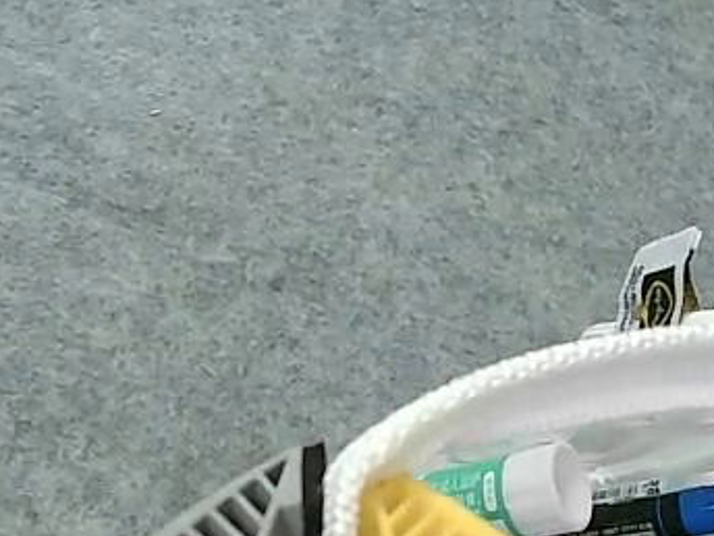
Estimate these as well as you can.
**Question:** If you measured from the camera, would pixel [84, 505] or pixel [156, 163] be closer?
**Answer:** Pixel [84, 505].

**Question:** How far is pixel [563, 63] from where the picture was taken, in cm? Round it. Say it as you would aloud.
**Answer:** Forty-six centimetres.

**Question:** Estimate how far from the lens pixel [708, 237] is. I need it in cm. Round it. Say it as you would aloud.
**Answer:** Forty-two centimetres.

